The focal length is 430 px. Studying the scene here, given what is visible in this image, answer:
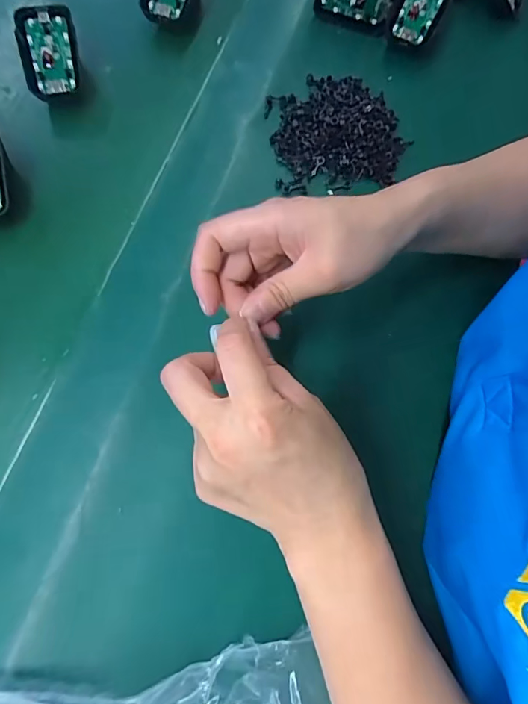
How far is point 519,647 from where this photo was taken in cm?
16.2

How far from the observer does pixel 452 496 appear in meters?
0.225

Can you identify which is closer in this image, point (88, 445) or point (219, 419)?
point (219, 419)

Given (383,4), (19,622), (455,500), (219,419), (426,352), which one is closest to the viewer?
(219,419)

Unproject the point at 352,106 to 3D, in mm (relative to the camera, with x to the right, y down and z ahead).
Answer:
(75, -208, 364)

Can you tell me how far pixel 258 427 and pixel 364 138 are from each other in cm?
28.6

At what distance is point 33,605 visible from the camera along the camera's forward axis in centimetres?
24.9

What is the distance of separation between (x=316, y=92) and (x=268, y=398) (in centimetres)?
30.9

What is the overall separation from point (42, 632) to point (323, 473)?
19.2 cm

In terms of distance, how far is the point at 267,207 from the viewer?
227 mm

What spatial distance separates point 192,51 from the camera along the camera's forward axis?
39.0 centimetres

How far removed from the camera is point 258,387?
7.49 inches

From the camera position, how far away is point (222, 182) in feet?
1.167

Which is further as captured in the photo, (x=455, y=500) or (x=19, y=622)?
(x=19, y=622)

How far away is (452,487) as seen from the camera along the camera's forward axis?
8.92 inches

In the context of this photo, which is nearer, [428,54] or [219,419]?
[219,419]

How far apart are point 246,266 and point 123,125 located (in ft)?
0.744

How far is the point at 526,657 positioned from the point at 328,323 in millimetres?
212

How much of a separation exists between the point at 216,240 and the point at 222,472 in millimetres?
120

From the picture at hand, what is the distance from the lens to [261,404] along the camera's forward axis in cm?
18.5

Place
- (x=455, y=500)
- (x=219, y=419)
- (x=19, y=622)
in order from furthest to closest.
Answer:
1. (x=19, y=622)
2. (x=455, y=500)
3. (x=219, y=419)

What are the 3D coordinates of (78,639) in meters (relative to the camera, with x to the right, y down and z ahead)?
(-0.106, 0.163, 0.244)

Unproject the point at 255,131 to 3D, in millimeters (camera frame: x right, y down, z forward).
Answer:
(-8, -187, 364)
